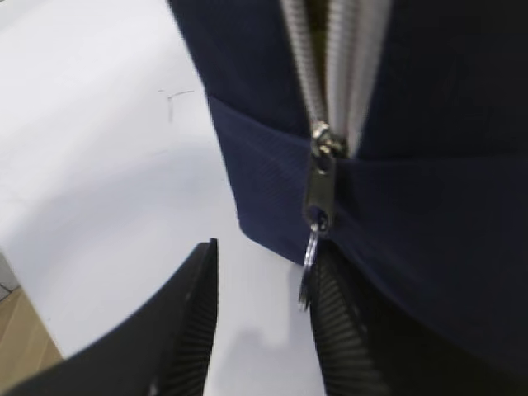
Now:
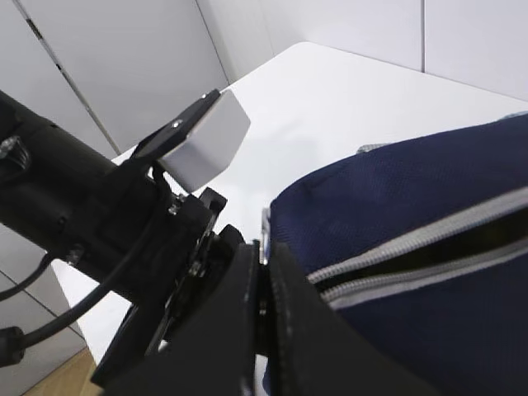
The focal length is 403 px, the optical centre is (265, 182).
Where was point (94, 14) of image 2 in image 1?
out of view
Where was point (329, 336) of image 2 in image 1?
on the gripper
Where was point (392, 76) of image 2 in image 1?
out of view
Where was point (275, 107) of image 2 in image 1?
out of view
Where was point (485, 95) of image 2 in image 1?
out of view
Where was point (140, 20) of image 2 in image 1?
out of view
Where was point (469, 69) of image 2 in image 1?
out of view
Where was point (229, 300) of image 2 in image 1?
on the gripper
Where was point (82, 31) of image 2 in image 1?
out of view
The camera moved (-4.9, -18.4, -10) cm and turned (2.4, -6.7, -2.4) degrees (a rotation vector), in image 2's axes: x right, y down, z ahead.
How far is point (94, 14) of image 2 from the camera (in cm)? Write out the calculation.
Match in image 1: out of view, so can't triangulate
Depth by eye ≈ 93.0 cm
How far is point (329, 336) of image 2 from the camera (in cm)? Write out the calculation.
Match in image 1: it moves with the camera, so can't triangulate
Depth by eye ≈ 7.2 cm
